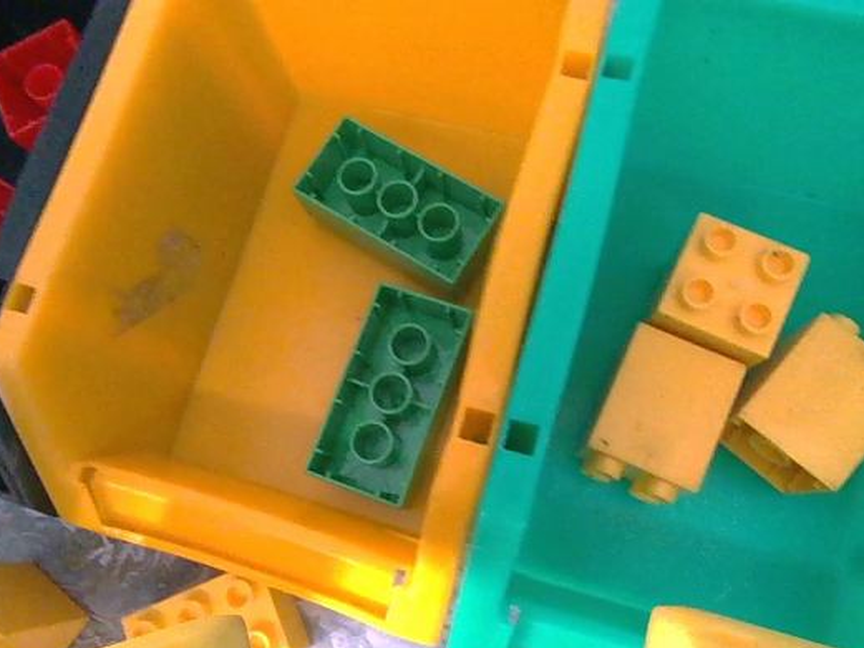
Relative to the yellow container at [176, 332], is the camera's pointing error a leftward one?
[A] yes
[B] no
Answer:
B
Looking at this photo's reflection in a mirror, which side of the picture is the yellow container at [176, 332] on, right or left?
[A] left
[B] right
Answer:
B
